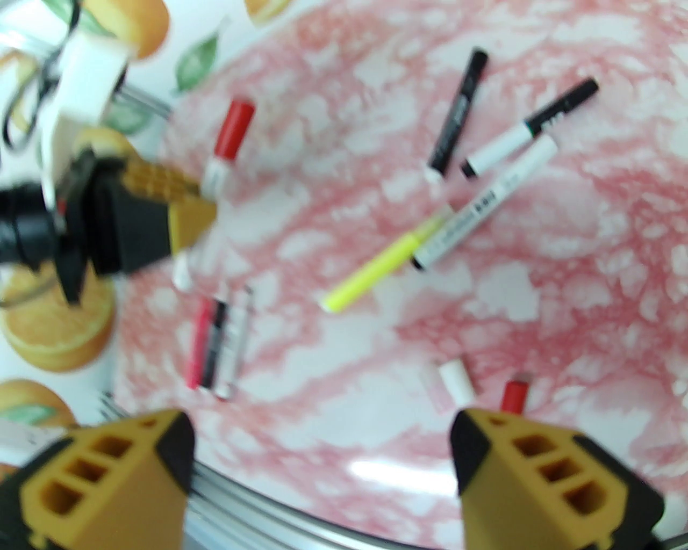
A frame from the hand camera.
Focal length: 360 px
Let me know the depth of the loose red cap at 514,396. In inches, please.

7.3 inches

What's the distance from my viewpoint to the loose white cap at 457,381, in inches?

8.4 inches

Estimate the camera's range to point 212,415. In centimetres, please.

37.6 centimetres

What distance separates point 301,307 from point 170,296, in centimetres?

27.0 centimetres

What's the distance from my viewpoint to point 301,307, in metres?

0.333 metres

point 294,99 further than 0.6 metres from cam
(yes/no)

No

